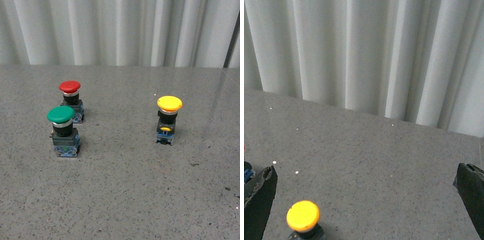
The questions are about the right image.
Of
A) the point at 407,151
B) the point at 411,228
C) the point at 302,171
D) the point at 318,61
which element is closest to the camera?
the point at 411,228

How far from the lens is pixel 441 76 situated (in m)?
0.53

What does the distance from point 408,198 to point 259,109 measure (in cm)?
46.6

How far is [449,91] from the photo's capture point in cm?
56.6

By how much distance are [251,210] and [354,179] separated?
13.74 inches

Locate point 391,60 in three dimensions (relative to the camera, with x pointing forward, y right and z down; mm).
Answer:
(563, 66, -149)

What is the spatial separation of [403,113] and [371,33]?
0.22 m

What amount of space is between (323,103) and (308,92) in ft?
0.19

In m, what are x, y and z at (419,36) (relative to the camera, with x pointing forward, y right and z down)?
(0.520, 0.125, -0.190)

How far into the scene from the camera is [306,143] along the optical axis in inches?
19.54

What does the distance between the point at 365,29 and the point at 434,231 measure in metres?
0.44

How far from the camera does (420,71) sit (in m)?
0.56

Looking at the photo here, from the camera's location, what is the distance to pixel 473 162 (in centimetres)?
47.9

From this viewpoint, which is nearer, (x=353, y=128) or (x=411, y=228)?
(x=411, y=228)

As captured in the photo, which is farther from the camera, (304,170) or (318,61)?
(318,61)

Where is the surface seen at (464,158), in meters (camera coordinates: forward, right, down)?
(0.488, 0.209, 0.081)

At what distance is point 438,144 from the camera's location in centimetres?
52.4

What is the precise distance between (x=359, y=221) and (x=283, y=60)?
1.713 ft

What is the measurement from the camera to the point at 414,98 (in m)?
0.60

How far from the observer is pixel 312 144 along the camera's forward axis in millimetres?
494

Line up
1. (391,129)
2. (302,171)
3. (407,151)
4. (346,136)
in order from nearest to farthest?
1. (302,171)
2. (407,151)
3. (346,136)
4. (391,129)

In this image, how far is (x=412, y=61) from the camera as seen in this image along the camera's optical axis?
54.5 centimetres

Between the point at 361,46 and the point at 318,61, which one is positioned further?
the point at 318,61
